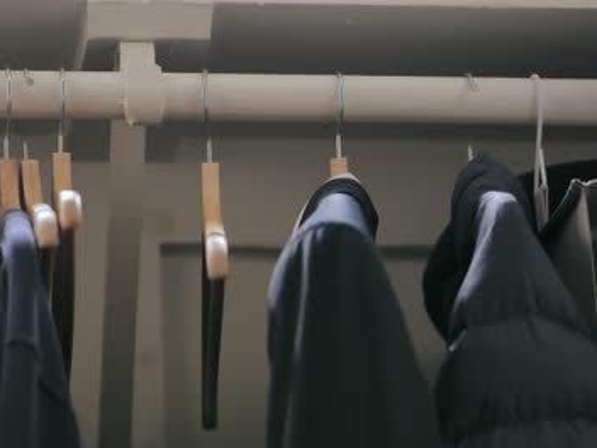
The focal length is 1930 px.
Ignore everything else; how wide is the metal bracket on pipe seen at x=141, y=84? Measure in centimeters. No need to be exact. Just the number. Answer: 3
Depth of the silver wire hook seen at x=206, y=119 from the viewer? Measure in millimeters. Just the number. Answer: 1493
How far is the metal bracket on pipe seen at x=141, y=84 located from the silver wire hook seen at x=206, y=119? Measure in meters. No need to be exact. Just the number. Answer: 0.06
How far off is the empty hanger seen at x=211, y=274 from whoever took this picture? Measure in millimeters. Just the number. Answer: 1361
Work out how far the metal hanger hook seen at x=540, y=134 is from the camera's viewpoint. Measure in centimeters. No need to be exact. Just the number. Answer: 150
